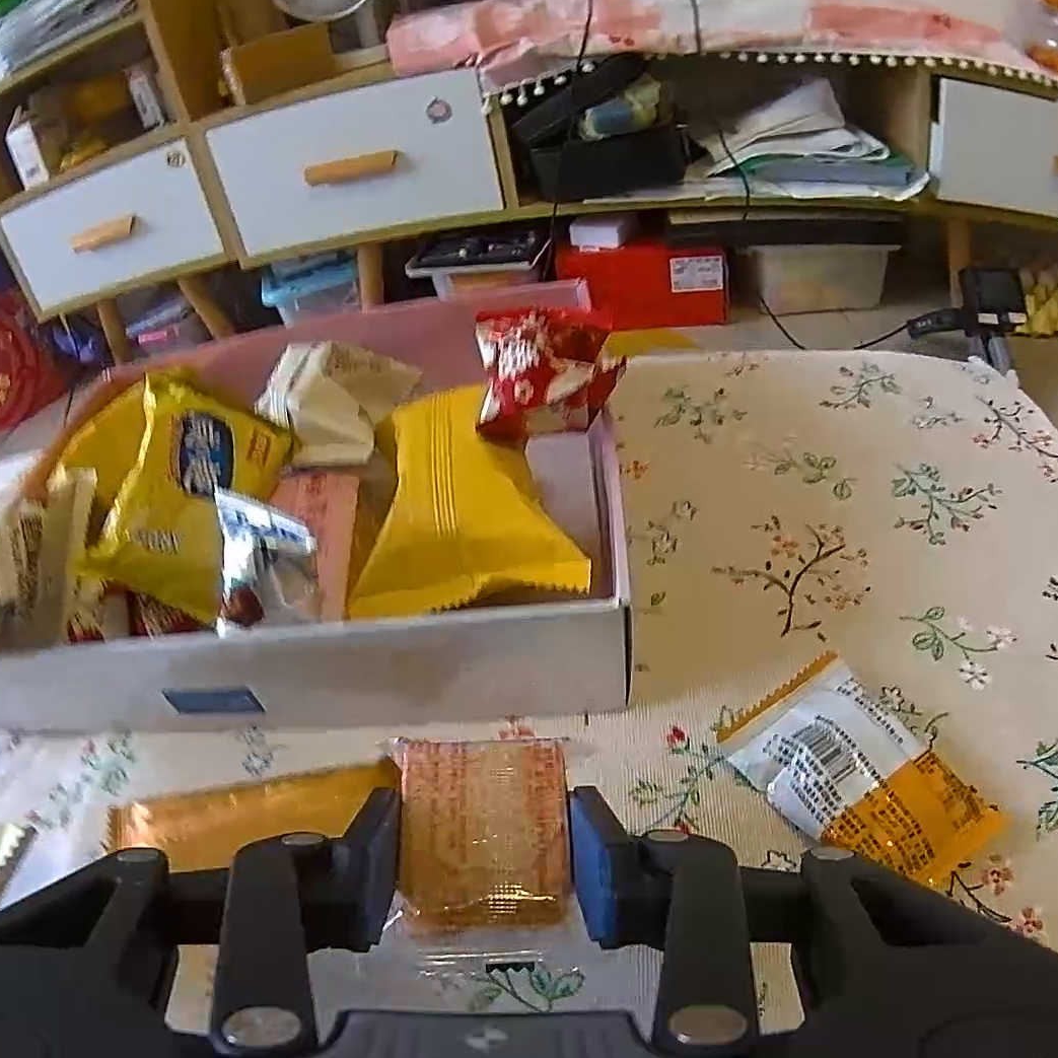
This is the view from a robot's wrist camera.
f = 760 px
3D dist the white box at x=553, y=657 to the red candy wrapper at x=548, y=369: 4 inches
